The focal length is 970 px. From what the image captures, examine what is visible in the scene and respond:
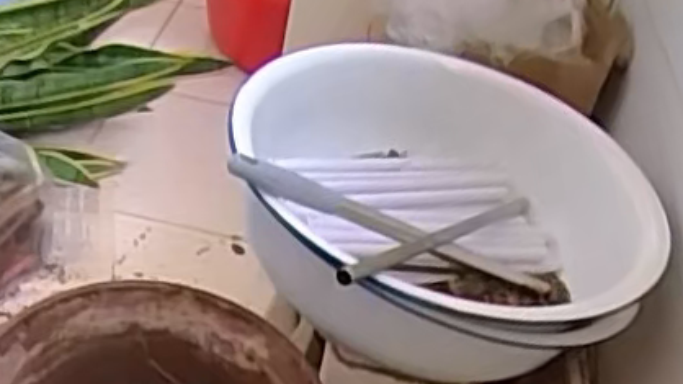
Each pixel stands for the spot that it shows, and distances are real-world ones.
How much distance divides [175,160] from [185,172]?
0.087 ft

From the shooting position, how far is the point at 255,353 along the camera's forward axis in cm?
75.2

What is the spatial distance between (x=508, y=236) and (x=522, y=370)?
0.15m

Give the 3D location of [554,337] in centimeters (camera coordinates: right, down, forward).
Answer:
(14.7, 10.2, 70.8)

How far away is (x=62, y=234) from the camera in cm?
105.6

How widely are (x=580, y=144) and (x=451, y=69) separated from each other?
0.474 feet

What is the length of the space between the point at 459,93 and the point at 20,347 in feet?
1.54

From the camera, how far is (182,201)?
1.15 m

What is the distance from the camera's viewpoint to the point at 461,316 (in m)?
0.67

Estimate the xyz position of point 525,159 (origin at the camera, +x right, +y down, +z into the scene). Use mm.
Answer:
(172, -31, 953)

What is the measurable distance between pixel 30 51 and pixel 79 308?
531mm

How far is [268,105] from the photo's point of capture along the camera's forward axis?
35.15 inches

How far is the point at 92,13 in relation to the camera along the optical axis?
1.26 metres

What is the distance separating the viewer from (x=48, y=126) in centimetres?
115.9

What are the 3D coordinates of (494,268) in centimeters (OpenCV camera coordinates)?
(12.7, 6.5, 84.6)

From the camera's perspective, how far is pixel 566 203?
927mm

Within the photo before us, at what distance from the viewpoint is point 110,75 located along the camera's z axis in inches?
46.35

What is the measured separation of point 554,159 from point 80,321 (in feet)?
1.55
